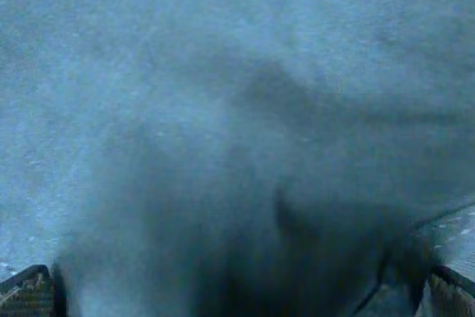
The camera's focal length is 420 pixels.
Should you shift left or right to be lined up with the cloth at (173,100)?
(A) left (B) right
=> (A) left
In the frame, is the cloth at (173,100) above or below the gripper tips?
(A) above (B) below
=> (A) above
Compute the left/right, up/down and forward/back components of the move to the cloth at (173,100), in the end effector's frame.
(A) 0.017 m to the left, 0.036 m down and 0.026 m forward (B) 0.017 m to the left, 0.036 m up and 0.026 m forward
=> (B) 0.017 m to the left, 0.036 m up and 0.026 m forward
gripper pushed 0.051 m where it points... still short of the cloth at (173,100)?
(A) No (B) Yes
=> (A) No
